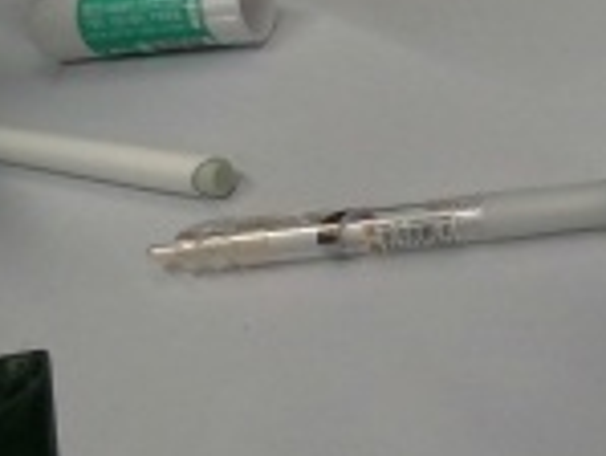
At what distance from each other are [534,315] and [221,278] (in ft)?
0.29

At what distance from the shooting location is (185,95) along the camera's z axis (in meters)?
0.32

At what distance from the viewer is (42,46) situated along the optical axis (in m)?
0.36

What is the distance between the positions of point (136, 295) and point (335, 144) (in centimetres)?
7.2

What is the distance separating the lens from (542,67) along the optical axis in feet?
0.83

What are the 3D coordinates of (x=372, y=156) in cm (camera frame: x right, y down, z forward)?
(2.0, -2.0, 25.5)

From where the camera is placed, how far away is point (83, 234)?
0.925 ft

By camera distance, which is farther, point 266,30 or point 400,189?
point 266,30

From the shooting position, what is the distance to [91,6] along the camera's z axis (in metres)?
0.34

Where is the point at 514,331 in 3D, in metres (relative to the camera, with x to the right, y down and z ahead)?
(0.047, 0.023, 0.192)

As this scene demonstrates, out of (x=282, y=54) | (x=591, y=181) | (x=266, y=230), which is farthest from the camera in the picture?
(x=282, y=54)

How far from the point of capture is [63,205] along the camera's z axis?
298mm

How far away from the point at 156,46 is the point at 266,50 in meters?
0.04

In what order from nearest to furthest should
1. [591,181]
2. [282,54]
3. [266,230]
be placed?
[591,181] → [266,230] → [282,54]

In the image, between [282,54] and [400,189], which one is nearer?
[400,189]

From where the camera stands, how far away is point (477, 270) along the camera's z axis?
0.21 m

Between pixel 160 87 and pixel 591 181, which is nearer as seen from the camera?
pixel 591 181

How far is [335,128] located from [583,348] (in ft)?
0.38

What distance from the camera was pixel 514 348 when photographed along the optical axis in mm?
189

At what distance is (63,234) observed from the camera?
28.6 centimetres

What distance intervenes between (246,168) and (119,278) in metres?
0.05

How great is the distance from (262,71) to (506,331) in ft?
0.49

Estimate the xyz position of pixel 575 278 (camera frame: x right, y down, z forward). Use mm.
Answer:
(62, 12, 196)
